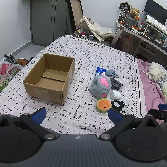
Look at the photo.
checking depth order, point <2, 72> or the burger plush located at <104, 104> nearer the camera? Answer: burger plush located at <104, 104>
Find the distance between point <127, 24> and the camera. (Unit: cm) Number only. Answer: 65.3
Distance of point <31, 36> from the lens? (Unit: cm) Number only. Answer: 142.6
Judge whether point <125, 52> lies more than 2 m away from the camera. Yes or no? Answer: no
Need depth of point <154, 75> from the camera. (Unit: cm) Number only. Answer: 58.5
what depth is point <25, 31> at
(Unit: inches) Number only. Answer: 48.4
